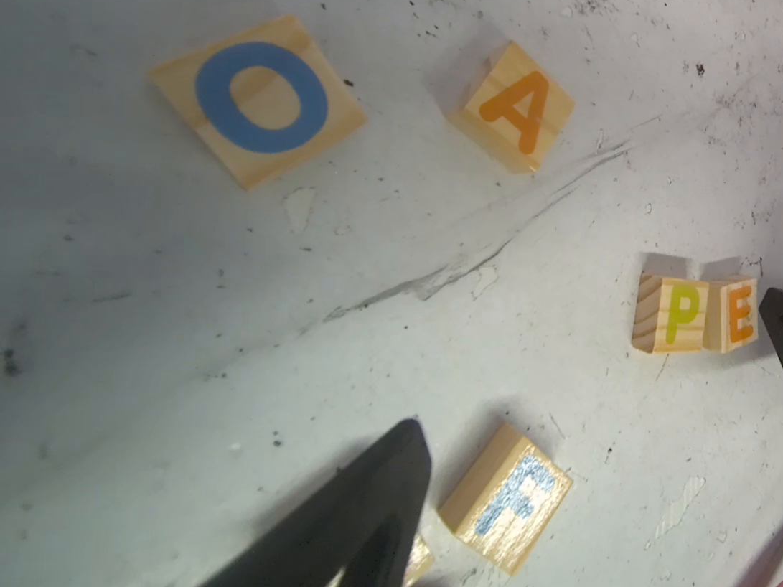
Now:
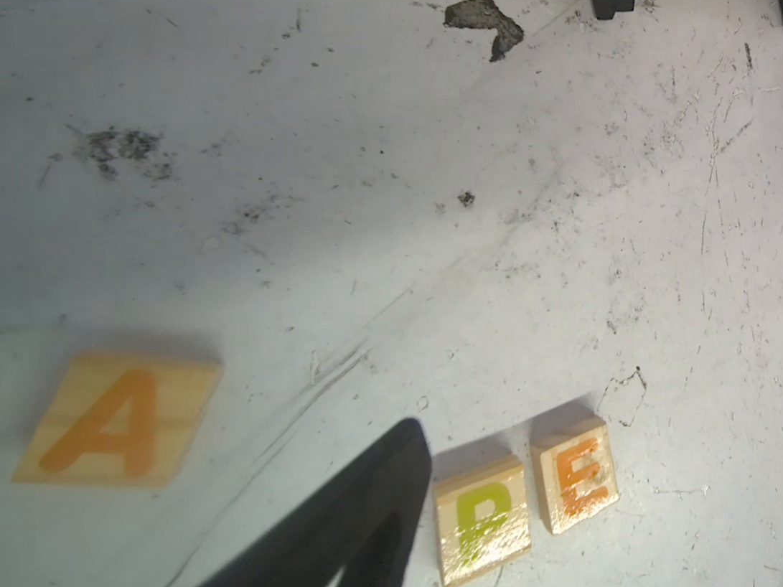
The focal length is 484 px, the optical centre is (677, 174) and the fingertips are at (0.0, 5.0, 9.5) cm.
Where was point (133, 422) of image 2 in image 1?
[530, 111]
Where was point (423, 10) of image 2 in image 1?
out of view
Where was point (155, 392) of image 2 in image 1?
[545, 97]
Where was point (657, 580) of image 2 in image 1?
[744, 431]
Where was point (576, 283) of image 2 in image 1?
[742, 172]
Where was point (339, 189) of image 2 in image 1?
[638, 16]
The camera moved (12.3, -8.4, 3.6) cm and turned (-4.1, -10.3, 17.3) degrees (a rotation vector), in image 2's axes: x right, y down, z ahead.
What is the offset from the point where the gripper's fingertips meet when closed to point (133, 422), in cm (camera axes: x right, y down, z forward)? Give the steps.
Same point in image 1: (530, 111)
Lens distortion: small
With the camera's turn undone = (530, 111) rotated by (4.1, 10.3, -17.3) degrees = (602, 112)
Disparity in x = 602 - 133 = 469 px
Pixels from centre = 602 - 677 = -75 px
Depth = (focal length × move right - pixels from centre × move ahead) / disparity = (484 × 12.3 - (-75) × 3.6) / 469 = (5953.2 - (-270)) / 469 = 6223.2 / 469 = 13.3 cm
Right of the camera ≈ -15.0 cm
Down from the camera ≈ 6.4 cm
Offset = (right, down, depth) - fingertips = (-15.0, 6.4, 13.3) - (0.0, 5.0, 9.5) = (-15.0, 1.4, 3.8) cm
If I closed now, would that point be between the fingertips? no
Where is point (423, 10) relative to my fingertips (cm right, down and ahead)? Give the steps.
Same point in image 1: out of view, so can't triangulate
Estimated depth ≈ 20.1 cm
Right of the camera ≈ -10.5 cm
Down from the camera ≈ -6.4 cm
Offset = (right, down, depth) - fingertips = (-10.5, -6.4, 20.1) - (0.0, 5.0, 9.5) = (-10.5, -11.4, 10.6) cm
If I closed now, would that point be between the fingertips? no
